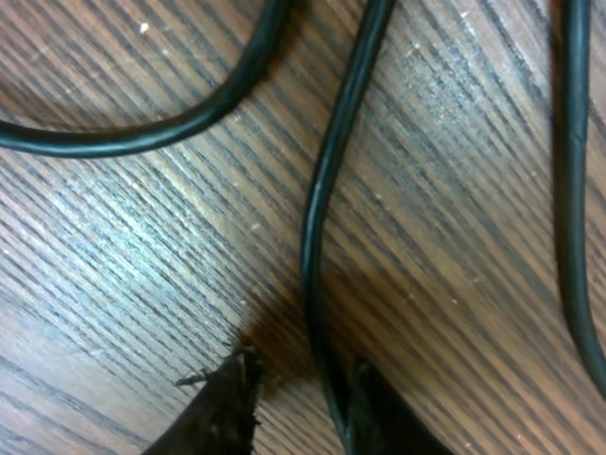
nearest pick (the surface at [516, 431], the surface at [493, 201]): The surface at [493, 201]
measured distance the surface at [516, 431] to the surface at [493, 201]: 6 cm
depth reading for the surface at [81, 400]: 10 cm
